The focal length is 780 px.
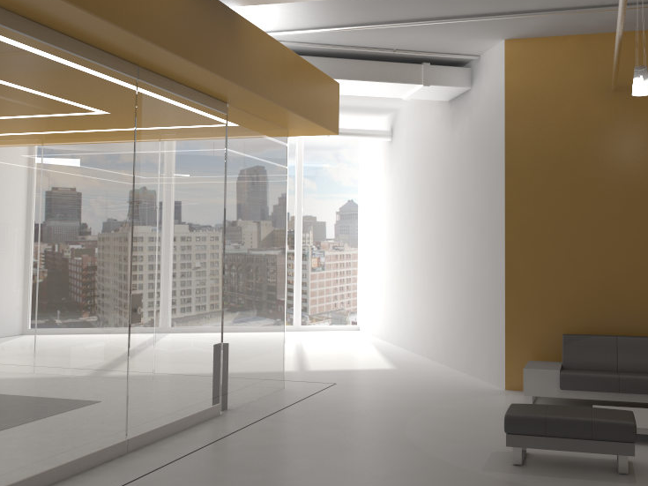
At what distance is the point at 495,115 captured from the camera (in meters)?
10.2

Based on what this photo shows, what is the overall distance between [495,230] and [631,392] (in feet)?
9.04

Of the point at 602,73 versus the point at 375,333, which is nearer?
the point at 602,73

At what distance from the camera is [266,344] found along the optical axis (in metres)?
9.44

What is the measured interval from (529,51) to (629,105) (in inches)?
56.5

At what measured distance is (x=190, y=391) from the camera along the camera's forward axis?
7748 mm

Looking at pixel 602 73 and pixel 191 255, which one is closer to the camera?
pixel 191 255

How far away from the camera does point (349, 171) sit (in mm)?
17822

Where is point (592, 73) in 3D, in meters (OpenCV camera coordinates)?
(3.38, -2.12, 9.58)

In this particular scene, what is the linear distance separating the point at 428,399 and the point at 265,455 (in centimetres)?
312

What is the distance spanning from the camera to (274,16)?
921cm

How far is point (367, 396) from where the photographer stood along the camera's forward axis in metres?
9.41

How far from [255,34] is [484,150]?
408 cm

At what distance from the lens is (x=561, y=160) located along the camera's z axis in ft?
31.8

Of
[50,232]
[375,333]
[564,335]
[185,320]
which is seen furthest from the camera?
[375,333]

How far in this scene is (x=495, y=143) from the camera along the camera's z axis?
33.6 ft

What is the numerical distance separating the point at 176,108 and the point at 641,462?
5.14m

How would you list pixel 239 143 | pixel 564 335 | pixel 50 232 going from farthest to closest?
pixel 564 335, pixel 239 143, pixel 50 232

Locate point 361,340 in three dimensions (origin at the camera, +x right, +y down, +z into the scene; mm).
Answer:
(749, 1941, 15777)

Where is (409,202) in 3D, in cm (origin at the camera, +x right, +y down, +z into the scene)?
(155, -73, 1406)

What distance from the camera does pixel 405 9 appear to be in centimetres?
882

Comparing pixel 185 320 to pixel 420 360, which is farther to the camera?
pixel 420 360

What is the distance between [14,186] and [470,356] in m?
7.30
